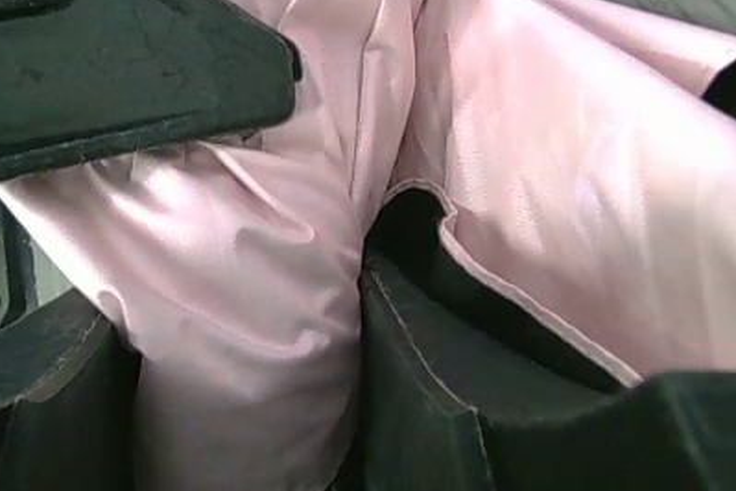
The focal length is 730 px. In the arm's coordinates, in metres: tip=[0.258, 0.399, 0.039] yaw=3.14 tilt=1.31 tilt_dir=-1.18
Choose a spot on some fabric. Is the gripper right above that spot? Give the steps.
Fabric: at (668, 239)
Where the gripper would land: (338, 259)
Offset right in the picture: about 0.074 m
Offset up in the picture: about -0.004 m
Picture right, in the arm's axes = (cos(yaw), sin(yaw)) = (cos(3.14), sin(3.14)) = (-1.000, 0.002)
Picture up, in the arm's axes = (-sin(yaw), cos(yaw)) = (-0.002, -1.000)
Move = offset right * picture right + offset up * picture up = 0.074 * (-1.000, 0.002) + (-0.004) * (-0.002, -1.000) = (-0.074, 0.004) m
New position = tip + move = (0.258, 0.399) + (-0.074, 0.004) = (0.184, 0.403) m
Distance to move = sqrt((-0.074)^2 + 0.004^2) = 0.074 m
Lined up (within 0.02 m)? 0.074 >= 0.02, so no
